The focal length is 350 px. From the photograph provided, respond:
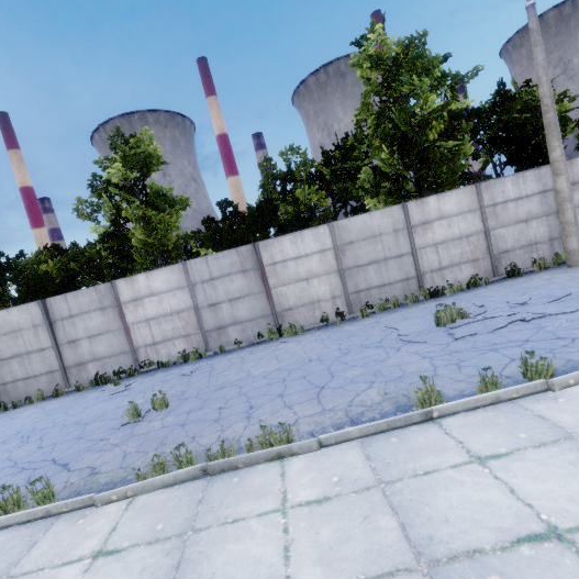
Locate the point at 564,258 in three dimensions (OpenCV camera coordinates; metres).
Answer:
(10.57, -1.13, 14.06)

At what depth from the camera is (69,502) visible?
4.32m

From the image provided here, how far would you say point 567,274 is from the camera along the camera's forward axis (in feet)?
38.0

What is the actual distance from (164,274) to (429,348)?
10174mm

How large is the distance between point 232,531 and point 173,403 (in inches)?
210

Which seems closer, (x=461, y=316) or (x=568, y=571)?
(x=568, y=571)

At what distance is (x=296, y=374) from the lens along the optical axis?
8.02m

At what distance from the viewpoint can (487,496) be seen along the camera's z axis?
2980mm

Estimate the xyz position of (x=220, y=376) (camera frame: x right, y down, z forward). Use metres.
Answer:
(-1.95, 2.45, 9.63)

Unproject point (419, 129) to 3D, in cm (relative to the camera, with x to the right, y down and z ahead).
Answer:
(501, -618, 1432)

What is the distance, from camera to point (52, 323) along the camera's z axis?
1356 cm

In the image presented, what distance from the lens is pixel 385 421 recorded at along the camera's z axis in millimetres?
4449

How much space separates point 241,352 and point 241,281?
2.83 metres

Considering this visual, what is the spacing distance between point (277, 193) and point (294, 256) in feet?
22.9

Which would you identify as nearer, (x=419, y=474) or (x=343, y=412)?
(x=419, y=474)

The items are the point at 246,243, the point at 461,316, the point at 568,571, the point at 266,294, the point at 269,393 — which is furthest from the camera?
the point at 246,243

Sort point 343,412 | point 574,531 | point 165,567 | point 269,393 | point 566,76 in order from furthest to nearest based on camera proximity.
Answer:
point 566,76
point 269,393
point 343,412
point 165,567
point 574,531

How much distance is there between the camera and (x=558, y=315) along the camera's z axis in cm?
751

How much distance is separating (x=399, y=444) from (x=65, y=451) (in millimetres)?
6489

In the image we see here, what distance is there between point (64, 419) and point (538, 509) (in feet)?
34.7

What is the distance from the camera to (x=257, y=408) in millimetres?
6437

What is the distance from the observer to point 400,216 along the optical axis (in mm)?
13694

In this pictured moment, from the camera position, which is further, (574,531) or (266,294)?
(266,294)
